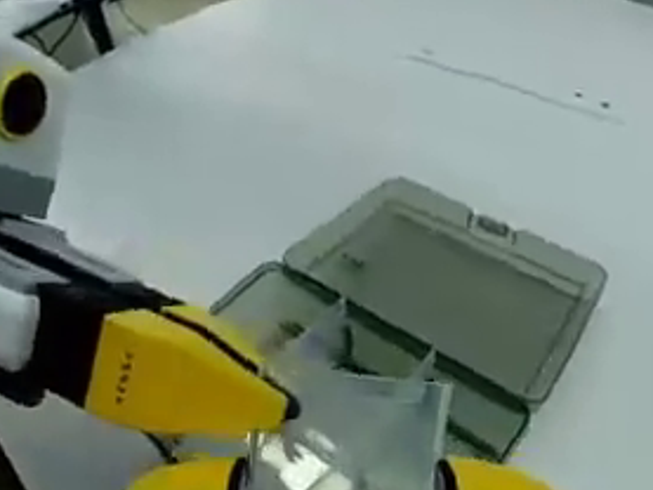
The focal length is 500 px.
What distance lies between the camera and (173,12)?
3.629 m

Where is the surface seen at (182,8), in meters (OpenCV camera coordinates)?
(-1.187, -1.962, 3.688)

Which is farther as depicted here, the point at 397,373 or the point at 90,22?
the point at 90,22

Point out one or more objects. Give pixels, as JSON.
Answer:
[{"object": "clear guide box", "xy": [442, 290]}, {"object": "divider", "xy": [345, 453]}]

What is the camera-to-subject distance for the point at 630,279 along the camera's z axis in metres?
0.301

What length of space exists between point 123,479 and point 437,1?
845mm

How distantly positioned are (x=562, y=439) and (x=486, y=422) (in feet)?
0.172

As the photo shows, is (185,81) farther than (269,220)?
Yes

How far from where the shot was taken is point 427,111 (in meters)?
0.487

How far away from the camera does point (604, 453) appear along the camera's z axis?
0.713 ft

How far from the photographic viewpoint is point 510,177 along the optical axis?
0.395m

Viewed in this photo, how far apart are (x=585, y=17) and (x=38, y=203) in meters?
0.878

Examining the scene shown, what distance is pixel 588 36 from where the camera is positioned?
65.1 cm

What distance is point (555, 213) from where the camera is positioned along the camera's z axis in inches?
14.11

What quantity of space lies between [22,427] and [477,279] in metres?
0.300

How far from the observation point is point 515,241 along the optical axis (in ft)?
0.995

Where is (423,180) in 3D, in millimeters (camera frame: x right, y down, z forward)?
(79, -53, 403)
